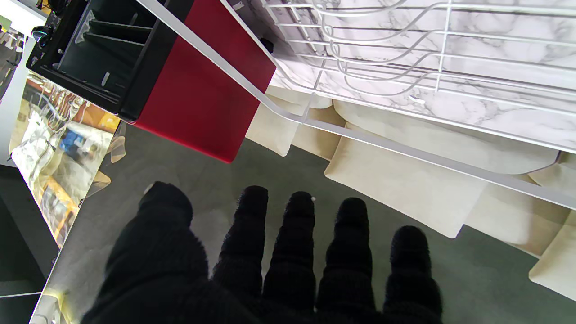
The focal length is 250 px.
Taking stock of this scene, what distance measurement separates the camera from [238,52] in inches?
12.60

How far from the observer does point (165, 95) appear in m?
0.270

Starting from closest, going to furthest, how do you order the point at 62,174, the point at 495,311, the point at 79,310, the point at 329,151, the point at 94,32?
the point at 94,32 < the point at 495,311 < the point at 329,151 < the point at 79,310 < the point at 62,174

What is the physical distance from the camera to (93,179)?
92.1 cm

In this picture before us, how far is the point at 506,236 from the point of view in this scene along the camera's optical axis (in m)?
0.443

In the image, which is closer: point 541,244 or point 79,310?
point 541,244

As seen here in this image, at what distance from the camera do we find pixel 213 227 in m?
0.701

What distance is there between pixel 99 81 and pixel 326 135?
1.573ft

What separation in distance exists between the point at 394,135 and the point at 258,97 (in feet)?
1.177

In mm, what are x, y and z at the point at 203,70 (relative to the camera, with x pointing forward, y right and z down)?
(295, -95, -122)

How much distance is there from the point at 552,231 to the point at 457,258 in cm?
15.3

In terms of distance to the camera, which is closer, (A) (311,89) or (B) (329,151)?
(A) (311,89)

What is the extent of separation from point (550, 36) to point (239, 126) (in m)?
0.331

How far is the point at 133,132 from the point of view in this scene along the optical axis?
89.5cm

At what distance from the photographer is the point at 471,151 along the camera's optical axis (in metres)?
0.472

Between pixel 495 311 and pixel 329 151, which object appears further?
pixel 329 151

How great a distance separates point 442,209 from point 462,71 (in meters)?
0.332

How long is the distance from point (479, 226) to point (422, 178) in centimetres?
13.1

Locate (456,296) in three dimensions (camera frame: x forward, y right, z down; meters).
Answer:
(0.468, 0.335, 0.239)

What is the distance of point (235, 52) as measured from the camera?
12.51 inches

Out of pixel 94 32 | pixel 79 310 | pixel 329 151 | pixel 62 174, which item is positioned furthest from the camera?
pixel 62 174

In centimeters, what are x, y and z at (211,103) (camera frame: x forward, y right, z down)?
(31.9, -9.3, -8.9)

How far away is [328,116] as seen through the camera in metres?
0.635
